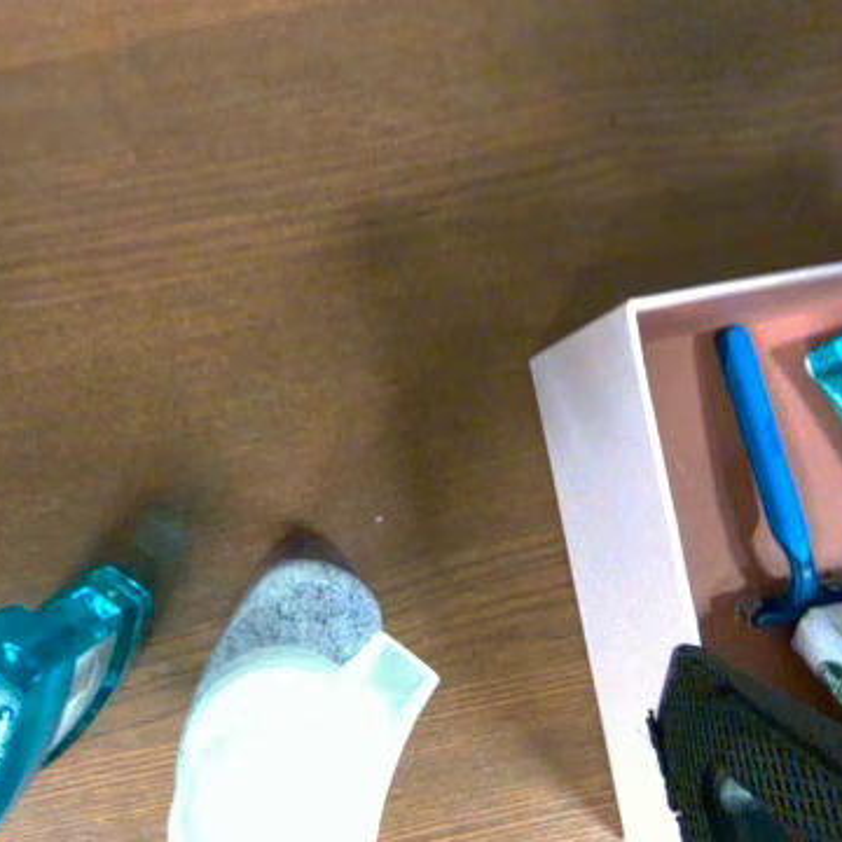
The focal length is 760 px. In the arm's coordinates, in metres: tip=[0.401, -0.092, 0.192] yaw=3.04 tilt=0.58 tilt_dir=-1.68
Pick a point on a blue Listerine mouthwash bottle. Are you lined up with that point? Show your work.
Blue Listerine mouthwash bottle: pixel (50, 656)
Where the gripper would land: (321, 601)
Gap right in the picture ≈ -0.066 m
Gap up in the picture ≈ -0.012 m
Picture right, in the arm's axes = (cos(yaw), sin(yaw)) = (cos(3.04), sin(3.04)) = (-0.995, 0.101)
Picture up, in the arm's axes = (-sin(yaw), cos(yaw)) = (-0.101, -0.995)
Move = gap right * picture right + gap up * picture up = -0.066 * (-0.995, 0.101) + (-0.012) * (-0.101, -0.995) = (0.067, 0.005) m
Target = tip + move = (0.401, -0.092) + (0.067, 0.005) = (0.468, -0.087) m
Distance to move = sqrt(0.067^2 + 0.005^2) = 0.067 m
Lined up (within 0.02 m)? 0.067 >= 0.02, so no
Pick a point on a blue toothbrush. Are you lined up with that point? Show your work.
Blue toothbrush: pixel (782, 609)
Where the gripper would land: (321, 601)
Gap right in the picture ≈ 0.175 m
Gap up in the picture ≈ -0.012 m
Picture right, in the arm's axes = (cos(yaw), sin(yaw)) = (cos(3.04), sin(3.04)) = (-0.995, 0.101)
Picture up, in the arm's axes = (-sin(yaw), cos(yaw)) = (-0.101, -0.995)
Move = gap right * picture right + gap up * picture up = 0.175 * (-0.995, 0.101) + (-0.012) * (-0.101, -0.995) = (-0.173, 0.030) m
Target = tip + move = (0.401, -0.092) + (-0.173, 0.030) = (0.228, -0.062) m
Distance to move = sqrt((-0.173)^2 + 0.030^2) = 0.176 m
Lined up (within 0.02 m)? 0.176 >= 0.02, so no
